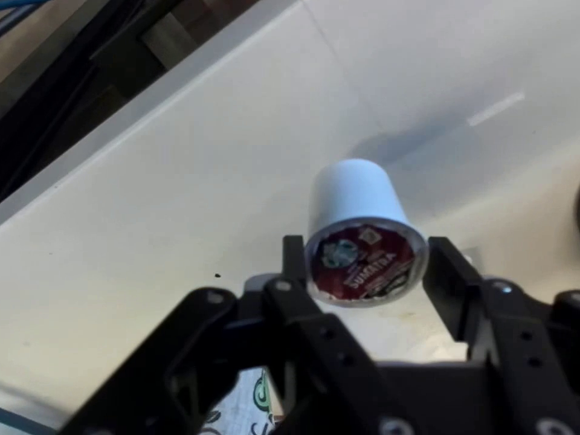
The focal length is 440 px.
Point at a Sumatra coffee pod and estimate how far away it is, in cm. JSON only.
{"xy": [365, 248], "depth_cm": 16.2}
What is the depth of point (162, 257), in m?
0.254
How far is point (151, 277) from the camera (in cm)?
26.3
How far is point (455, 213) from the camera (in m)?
0.246
